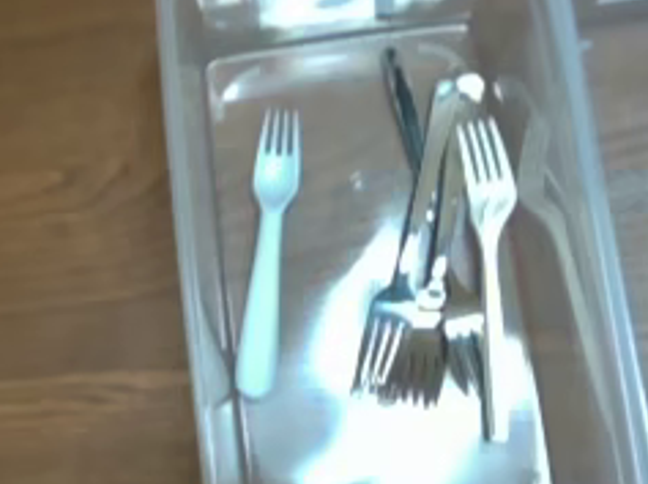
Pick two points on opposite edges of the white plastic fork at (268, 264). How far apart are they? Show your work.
Real span: about 16.7 cm
Endpoints: (256, 398), (283, 109)
Span in pixels = sqrt((283 - 256)^2 + (398 - 109)^2) = 290 px
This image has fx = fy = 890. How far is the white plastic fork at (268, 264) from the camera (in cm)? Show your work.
Depth = focal length * real span / span in pixels = 890 * 16.7 / 290 = 51.3 cm
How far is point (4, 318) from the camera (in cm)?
50.8
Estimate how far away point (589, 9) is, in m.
0.488
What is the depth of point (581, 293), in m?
0.453
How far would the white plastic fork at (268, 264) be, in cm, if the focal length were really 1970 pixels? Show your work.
Depth = focal length * real span / span in pixels = 1970 * 16.7 / 290 = 113.4 cm
